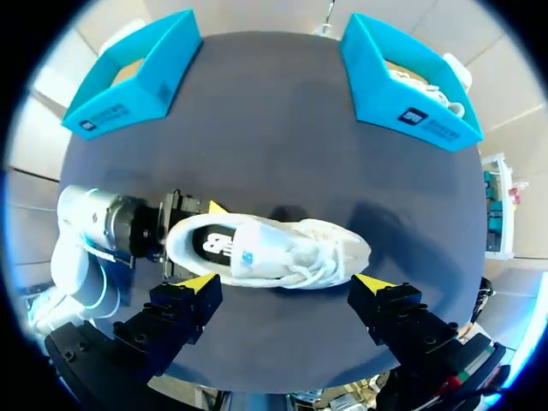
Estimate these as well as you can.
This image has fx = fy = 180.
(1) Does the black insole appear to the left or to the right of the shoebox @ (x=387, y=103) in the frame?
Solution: left
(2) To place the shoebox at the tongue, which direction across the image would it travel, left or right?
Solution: left
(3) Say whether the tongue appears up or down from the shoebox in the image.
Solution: down
